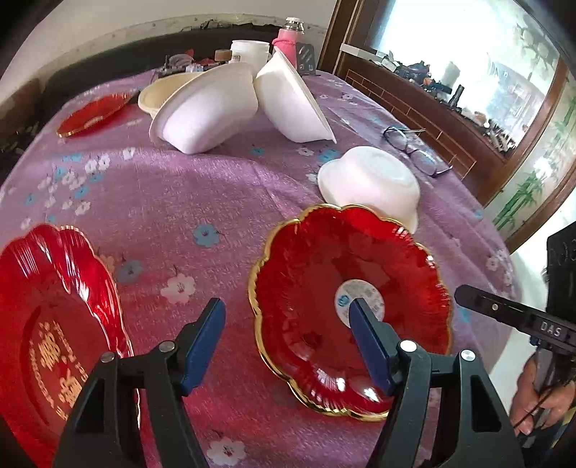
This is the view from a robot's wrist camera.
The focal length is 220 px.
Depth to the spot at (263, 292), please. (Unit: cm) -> 13.3 cm.
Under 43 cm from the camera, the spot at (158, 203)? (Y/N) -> Y.
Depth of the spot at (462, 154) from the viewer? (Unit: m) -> 0.681 m.
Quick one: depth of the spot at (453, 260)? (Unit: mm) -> 213 mm.
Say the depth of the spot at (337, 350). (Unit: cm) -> 13.9 cm.
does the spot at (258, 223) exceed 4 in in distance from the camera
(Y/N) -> Y.
